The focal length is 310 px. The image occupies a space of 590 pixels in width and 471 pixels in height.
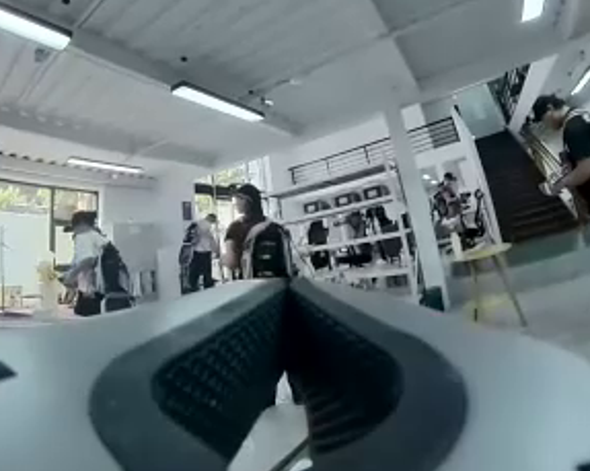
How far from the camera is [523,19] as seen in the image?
1.776 meters

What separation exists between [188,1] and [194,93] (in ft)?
2.772

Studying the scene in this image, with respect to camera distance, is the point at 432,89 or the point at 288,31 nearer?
the point at 288,31

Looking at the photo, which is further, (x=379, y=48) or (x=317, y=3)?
(x=379, y=48)

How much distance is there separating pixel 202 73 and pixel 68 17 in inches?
53.91

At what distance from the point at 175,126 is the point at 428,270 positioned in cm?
372.5

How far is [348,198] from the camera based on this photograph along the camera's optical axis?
3956 millimetres

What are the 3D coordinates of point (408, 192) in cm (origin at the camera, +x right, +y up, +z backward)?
(140.8, 48.7, -373.9)

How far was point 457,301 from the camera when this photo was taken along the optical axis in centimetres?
364.6

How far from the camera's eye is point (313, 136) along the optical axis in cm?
447.0

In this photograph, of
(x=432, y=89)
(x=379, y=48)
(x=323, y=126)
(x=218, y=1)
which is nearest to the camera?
(x=218, y=1)

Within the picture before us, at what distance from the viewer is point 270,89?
316.9cm

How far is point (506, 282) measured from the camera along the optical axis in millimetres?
2477

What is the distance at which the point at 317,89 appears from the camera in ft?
11.269

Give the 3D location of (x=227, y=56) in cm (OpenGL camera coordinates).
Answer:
(-65.3, 162.4, -250.2)

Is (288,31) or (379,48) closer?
(288,31)

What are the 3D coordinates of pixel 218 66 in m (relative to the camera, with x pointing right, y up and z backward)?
(-0.766, 1.601, -2.653)

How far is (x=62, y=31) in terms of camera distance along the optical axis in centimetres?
139.5

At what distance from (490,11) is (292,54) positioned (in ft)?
6.772

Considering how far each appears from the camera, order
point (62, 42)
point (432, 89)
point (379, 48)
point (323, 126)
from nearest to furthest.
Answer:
point (62, 42), point (379, 48), point (432, 89), point (323, 126)

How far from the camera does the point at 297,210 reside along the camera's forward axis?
435.6 centimetres

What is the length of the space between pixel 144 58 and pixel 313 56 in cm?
164.7

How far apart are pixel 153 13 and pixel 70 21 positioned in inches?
26.73
